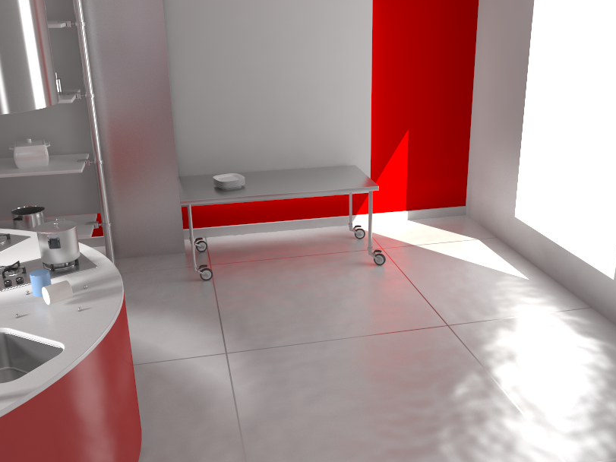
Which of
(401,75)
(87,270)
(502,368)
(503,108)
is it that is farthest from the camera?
(401,75)

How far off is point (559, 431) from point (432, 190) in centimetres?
351

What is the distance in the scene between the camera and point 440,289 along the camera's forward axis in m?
5.10

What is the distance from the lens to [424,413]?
3.61 meters

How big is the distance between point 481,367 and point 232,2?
3.41 m

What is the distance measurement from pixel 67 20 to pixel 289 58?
67.5 inches

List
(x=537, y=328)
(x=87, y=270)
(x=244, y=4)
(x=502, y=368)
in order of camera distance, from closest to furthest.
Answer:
(x=87, y=270), (x=502, y=368), (x=537, y=328), (x=244, y=4)

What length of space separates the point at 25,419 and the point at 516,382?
8.78 feet

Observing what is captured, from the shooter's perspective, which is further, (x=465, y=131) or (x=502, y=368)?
(x=465, y=131)

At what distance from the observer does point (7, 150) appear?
544 cm

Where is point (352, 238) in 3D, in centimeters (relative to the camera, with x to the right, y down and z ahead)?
(41, 7, 619)

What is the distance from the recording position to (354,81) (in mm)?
5811

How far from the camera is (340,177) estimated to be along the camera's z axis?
5621 millimetres

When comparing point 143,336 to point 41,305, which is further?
point 143,336

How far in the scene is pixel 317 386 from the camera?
12.8ft

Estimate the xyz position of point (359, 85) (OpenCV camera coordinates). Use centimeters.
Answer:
(45, -126, 583)

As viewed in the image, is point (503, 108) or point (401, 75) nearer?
point (503, 108)

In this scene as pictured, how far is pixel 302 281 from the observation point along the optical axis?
5305 millimetres

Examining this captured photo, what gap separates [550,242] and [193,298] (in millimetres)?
2798

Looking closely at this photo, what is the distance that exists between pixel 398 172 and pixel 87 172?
2.82 metres

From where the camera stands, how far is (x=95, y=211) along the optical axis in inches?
226

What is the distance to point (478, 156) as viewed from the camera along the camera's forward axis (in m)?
6.36

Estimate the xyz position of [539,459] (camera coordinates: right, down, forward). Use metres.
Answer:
(1.13, 1.11, 3.23)
